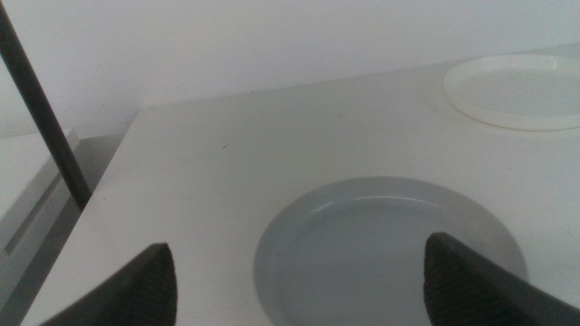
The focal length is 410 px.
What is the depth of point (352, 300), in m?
0.278
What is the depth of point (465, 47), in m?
0.610
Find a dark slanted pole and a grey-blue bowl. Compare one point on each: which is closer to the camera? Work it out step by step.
Dark slanted pole: at (41, 100), depth: about 36.8 cm
Grey-blue bowl: at (390, 254), depth: about 30.9 cm
Compare the depths: 30.9 < 36.8
Closer to the camera: grey-blue bowl
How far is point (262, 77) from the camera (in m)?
0.614
